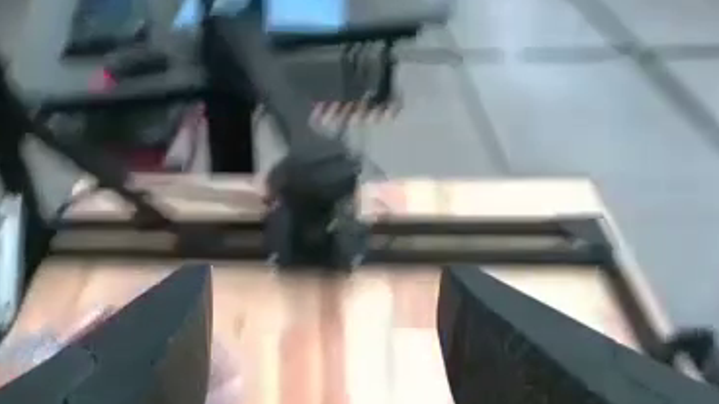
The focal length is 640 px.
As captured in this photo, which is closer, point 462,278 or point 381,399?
point 462,278

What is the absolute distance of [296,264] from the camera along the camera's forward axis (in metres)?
0.800

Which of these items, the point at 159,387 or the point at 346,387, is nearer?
the point at 159,387

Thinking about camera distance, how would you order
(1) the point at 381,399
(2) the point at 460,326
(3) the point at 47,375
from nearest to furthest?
(3) the point at 47,375 → (2) the point at 460,326 → (1) the point at 381,399

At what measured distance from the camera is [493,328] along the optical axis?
87 mm

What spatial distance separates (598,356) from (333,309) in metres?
0.716

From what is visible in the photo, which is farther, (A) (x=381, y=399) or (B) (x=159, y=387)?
(A) (x=381, y=399)

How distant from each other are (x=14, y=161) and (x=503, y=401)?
0.691 metres

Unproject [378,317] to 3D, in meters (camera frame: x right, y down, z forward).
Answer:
(0.019, 0.139, 0.780)

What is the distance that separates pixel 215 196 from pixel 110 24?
0.408 metres

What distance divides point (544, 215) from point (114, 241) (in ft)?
1.895

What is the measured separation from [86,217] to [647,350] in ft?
2.297

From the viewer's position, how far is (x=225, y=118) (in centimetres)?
98.7

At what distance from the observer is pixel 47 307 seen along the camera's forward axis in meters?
0.695

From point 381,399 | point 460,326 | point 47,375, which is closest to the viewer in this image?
point 47,375

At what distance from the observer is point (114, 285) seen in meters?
0.729

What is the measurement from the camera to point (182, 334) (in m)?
0.079

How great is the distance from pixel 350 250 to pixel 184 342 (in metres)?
0.718

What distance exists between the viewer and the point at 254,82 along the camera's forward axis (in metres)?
0.788

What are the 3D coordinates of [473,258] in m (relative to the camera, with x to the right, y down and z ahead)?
(0.143, 0.073, 0.850)

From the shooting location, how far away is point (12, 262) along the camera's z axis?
0.692 m

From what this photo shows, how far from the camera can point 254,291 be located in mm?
781

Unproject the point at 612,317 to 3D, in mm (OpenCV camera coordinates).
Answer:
(295, 136, 806)
